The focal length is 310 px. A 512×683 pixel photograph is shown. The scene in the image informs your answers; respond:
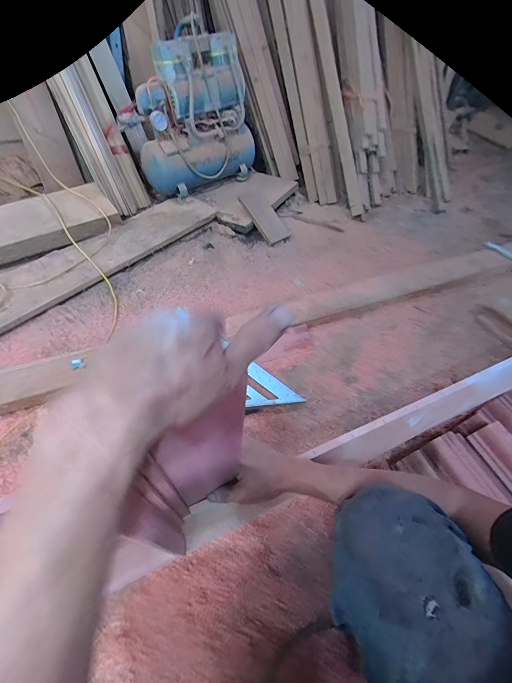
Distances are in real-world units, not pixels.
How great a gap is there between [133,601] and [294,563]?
0.962 ft

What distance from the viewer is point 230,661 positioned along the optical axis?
1.667 ft

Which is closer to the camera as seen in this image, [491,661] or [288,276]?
[491,661]

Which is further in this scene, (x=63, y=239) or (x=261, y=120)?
(x=261, y=120)

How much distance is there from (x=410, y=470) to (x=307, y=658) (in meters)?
0.376

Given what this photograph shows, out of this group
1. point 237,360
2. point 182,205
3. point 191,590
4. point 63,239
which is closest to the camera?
point 237,360

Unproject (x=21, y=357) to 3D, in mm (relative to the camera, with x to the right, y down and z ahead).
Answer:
(-622, 42, 834)

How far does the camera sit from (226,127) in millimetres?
1195

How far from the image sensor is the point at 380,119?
3.985 feet

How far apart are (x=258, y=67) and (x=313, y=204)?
0.537 metres

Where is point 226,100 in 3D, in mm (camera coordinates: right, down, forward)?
(-108, -888, 1163)

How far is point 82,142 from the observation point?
43.30 inches

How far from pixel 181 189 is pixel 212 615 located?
4.220 ft

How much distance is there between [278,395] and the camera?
77.7 cm

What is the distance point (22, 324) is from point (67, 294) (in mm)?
143

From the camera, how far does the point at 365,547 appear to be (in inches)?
10.77

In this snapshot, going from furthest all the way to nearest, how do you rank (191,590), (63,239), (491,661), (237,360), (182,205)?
(182,205), (63,239), (191,590), (491,661), (237,360)

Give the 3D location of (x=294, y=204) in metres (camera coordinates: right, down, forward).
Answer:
(0.165, -0.581, 1.333)

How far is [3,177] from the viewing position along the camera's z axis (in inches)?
49.76

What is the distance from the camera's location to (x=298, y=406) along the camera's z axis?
77.1cm

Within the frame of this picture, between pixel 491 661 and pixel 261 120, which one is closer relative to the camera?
pixel 491 661

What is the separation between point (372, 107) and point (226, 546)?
149.7cm

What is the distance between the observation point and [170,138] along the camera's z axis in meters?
1.138
